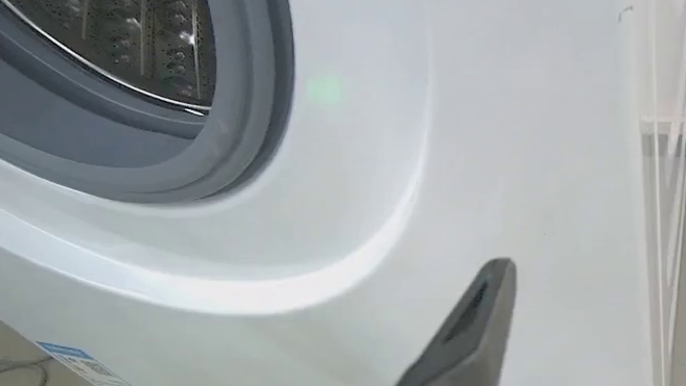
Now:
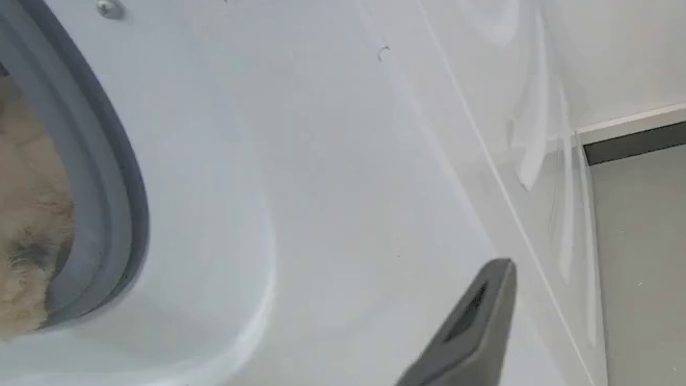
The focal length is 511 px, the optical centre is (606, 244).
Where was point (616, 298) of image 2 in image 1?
out of view
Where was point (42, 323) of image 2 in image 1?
[149, 198]
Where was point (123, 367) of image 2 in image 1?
[213, 259]
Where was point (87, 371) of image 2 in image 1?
[177, 254]
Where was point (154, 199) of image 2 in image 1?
[300, 104]
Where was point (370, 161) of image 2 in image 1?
[557, 127]
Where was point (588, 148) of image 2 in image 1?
out of view
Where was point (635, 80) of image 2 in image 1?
out of view
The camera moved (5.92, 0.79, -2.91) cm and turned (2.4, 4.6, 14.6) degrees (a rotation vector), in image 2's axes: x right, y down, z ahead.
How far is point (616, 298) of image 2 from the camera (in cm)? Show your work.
Match in image 1: out of view, so can't triangulate
Depth: about 64.5 cm
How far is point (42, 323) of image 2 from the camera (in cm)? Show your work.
Match in image 1: (149, 198)
Lens distortion: too large to triangulate
Depth: about 30.9 cm
